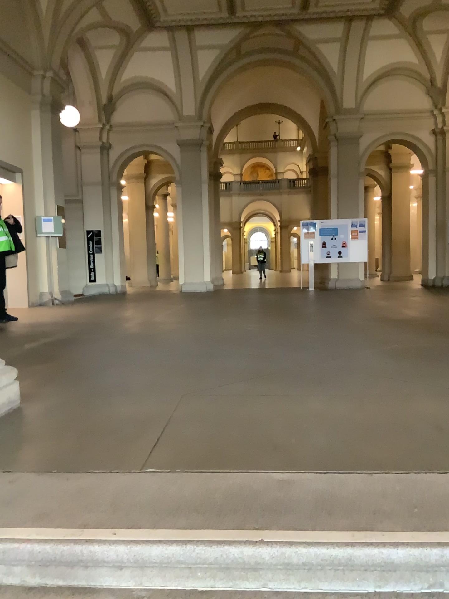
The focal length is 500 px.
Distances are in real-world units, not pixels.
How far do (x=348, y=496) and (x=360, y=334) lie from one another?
3177 millimetres

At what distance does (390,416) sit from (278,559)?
1.14 m

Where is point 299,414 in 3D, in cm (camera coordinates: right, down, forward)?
(36, 57, 235)

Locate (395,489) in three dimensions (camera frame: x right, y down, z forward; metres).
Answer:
(0.53, 0.61, 1.55)

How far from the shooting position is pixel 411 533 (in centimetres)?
131

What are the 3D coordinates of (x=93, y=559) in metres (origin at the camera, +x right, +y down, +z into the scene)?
(-0.35, 0.72, 1.34)

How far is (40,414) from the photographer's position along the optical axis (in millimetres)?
2416

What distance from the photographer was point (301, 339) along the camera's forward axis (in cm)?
441

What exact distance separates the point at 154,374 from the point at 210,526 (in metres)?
1.95

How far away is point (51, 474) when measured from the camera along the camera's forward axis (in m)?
1.70

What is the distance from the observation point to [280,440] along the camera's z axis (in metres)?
2.01

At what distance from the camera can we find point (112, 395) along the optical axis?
2.75 meters

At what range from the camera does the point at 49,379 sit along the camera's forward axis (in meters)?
3.16

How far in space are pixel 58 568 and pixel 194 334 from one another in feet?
11.4

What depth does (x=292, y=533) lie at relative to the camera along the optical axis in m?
1.32

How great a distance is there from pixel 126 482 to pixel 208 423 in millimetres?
654

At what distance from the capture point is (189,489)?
158 cm
